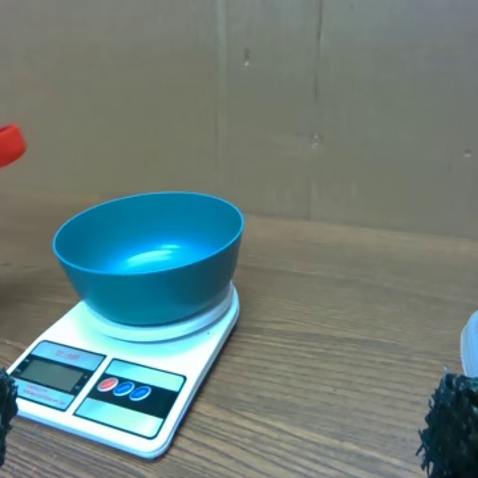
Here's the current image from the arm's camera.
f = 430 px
To be in line with the white scale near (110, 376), the fingertips should slide 9.1 cm to the left.
Distance from the fingertips to the blue bowl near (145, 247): 38.0 cm.
The forward distance from the fingertips along the gripper's axis to the white scale is 18.7 cm.
